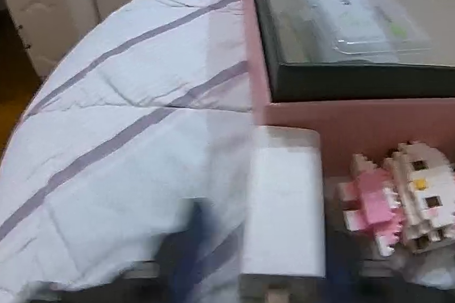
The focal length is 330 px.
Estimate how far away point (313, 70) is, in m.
0.095
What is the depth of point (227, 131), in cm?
14.6
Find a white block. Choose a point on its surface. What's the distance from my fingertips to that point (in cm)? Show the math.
Where the fingertips would meet: at (252, 208), depth ≈ 13.1 cm
White block: at (283, 228), depth ≈ 8.3 cm
Forward = object depth - fingertip depth = 8.3 - 13.1 = -4.8 cm
Right of the fingertips ≈ 0.8 cm
Down from the fingertips ≈ -0.7 cm
Total distance = √(forward² + right² + down²) = √((-4.8)² + 0.8² + (-0.7)²) = 4.9 cm
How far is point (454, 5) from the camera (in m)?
0.248
